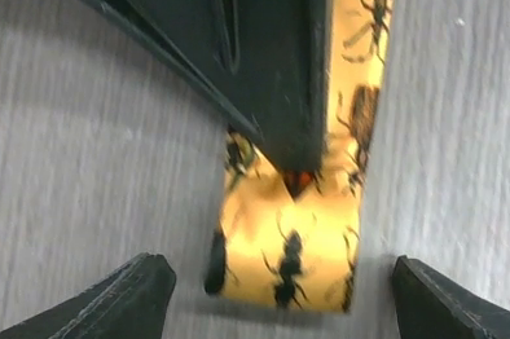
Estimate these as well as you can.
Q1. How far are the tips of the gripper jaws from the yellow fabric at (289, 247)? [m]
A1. 0.021 m.

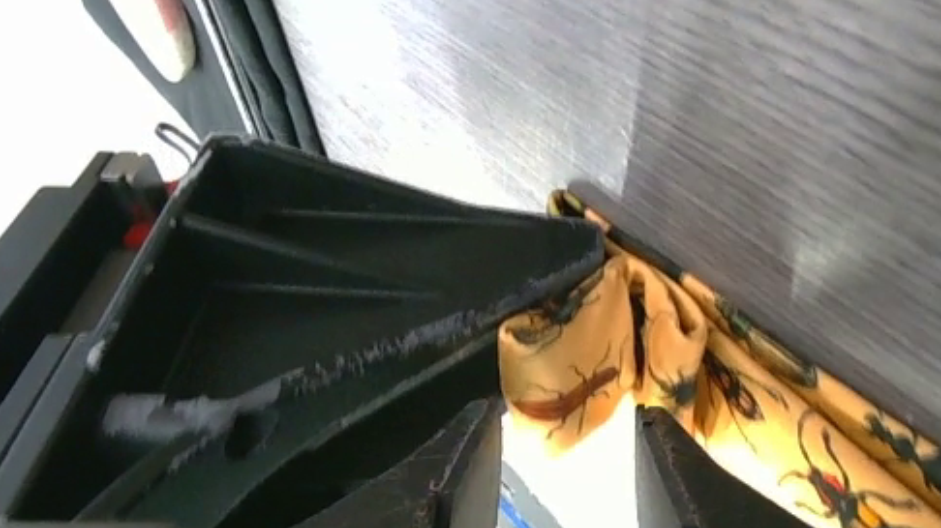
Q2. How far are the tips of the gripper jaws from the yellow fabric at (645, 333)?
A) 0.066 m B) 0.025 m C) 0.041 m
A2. B

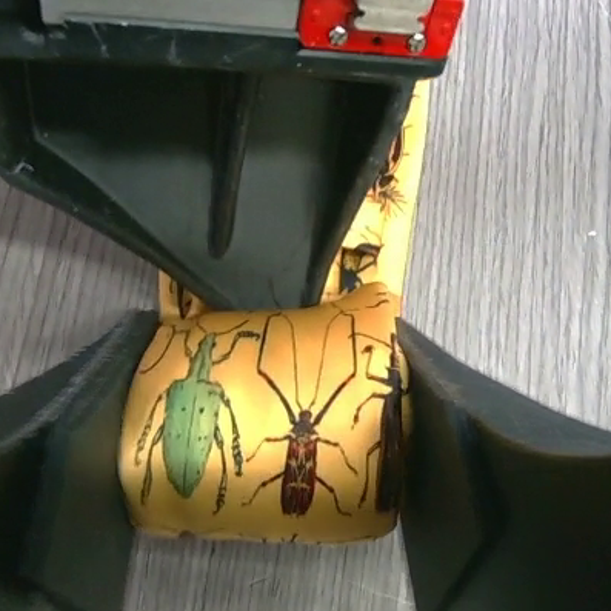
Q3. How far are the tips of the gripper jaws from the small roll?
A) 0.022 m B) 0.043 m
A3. B

